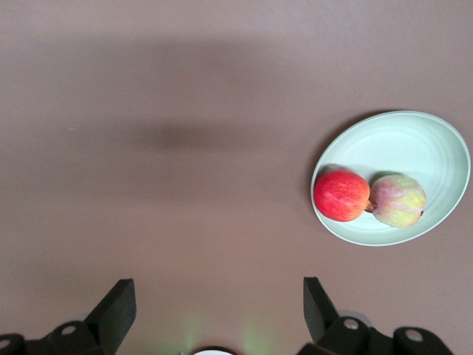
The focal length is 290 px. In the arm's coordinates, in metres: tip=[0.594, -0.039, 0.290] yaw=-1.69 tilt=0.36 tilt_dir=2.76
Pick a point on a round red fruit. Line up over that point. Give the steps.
Round red fruit: at (341, 195)
Going straight down, the gripper lands at: (247, 130)
Error right in the picture ≈ 0.134 m
Error up in the picture ≈ -0.071 m
Picture right, in the arm's axes = (cos(yaw), sin(yaw)) = (cos(-1.69), sin(-1.69)) = (-0.119, -0.993)
Picture up, in the arm's axes = (-sin(yaw), cos(yaw)) = (0.993, -0.119)
Move = error right × picture right + error up × picture up = 0.134 × (-0.119, -0.993) + (-0.071) × (0.993, -0.119) = (-0.086, -0.125) m
Target = tip + move = (0.594, -0.039) + (-0.086, -0.125) = (0.508, -0.164) m
Length of the move = √((-0.086)² + (-0.125)²) = 0.152 m
Lined up before the move (within 0.02 m)? 0.152 ≥ 0.02, so no
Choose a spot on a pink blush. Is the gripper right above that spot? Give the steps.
Pink blush: at (398, 200)
Going straight down, the gripper lands at: (247, 130)
Error right in the picture ≈ 0.213 m
Error up in the picture ≈ -0.077 m
Picture right, in the arm's axes = (cos(yaw), sin(yaw)) = (cos(-1.69), sin(-1.69)) = (-0.119, -0.993)
Picture up, in the arm's axes = (-sin(yaw), cos(yaw)) = (0.993, -0.119)
Move = error right × picture right + error up × picture up = 0.213 × (-0.119, -0.993) + (-0.077) × (0.993, -0.119) = (-0.102, -0.202) m
Target = tip + move = (0.594, -0.039) + (-0.102, -0.202) = (0.492, -0.241) m
Length of the move = √((-0.102)² + (-0.202)²) = 0.226 m
Lined up (within 0.02 m)? 0.226 ≥ 0.02, so no
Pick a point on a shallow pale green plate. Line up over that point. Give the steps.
Shallow pale green plate: at (437, 140)
Going straight down, the gripper lands at: (247, 130)
Error right in the picture ≈ 0.278 m
Error up in the picture ≈ -0.011 m
Picture right, in the arm's axes = (cos(yaw), sin(yaw)) = (cos(-1.69), sin(-1.69)) = (-0.119, -0.993)
Picture up, in the arm's axes = (-sin(yaw), cos(yaw)) = (0.993, -0.119)
Move = error right × picture right + error up × picture up = 0.278 × (-0.119, -0.993) + (-0.011) × (0.993, -0.119) = (-0.044, -0.275) m
Target = tip + move = (0.594, -0.039) + (-0.044, -0.275) = (0.550, -0.314) m
Length of the move = √((-0.044)² + (-0.275)²) = 0.278 m
Lined up before the move (within 0.02 m)? 0.278 ≥ 0.02, so no
